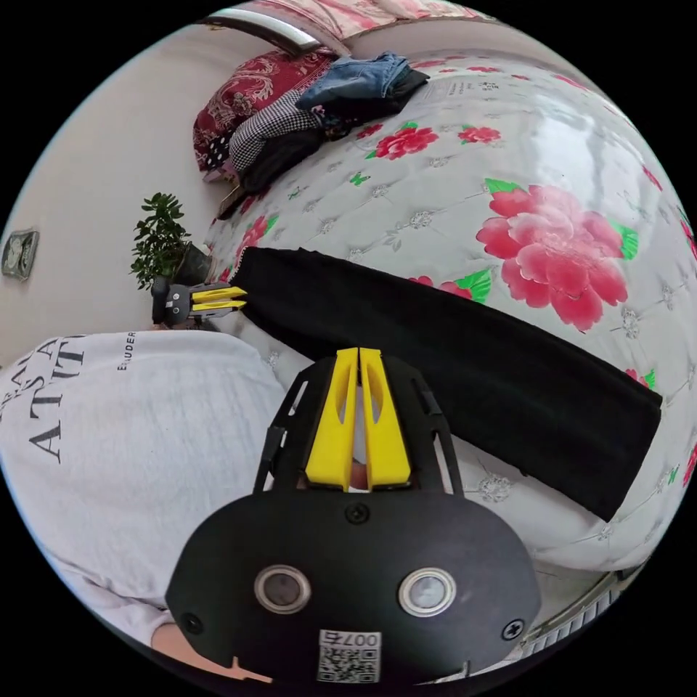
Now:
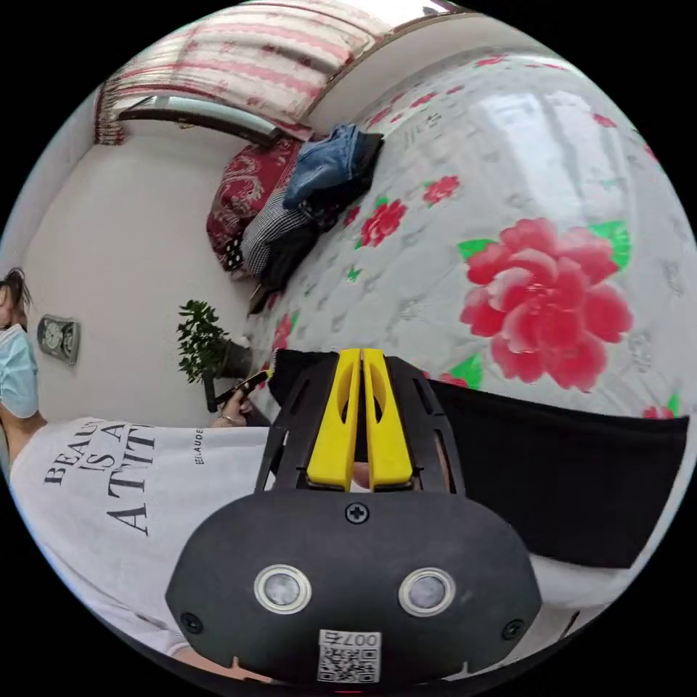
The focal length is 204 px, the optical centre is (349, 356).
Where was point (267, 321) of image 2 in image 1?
[236, 227]
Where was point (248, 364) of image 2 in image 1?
[205, 271]
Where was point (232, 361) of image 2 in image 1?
[188, 265]
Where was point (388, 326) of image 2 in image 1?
[390, 230]
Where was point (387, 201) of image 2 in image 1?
[416, 126]
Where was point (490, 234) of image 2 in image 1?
[520, 183]
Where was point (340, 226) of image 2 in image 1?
[352, 138]
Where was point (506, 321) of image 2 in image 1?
[521, 252]
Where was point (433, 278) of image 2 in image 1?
[453, 197]
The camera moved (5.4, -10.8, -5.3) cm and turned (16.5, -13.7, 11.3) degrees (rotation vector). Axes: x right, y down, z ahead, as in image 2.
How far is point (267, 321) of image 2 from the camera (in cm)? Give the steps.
Match in image 1: (236, 227)
Lens distortion: too large to triangulate
Depth by eye ≈ 144.4 cm
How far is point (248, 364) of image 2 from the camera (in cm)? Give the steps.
Match in image 1: (205, 271)
Lens distortion: too large to triangulate
Depth by eye ≈ 144.0 cm
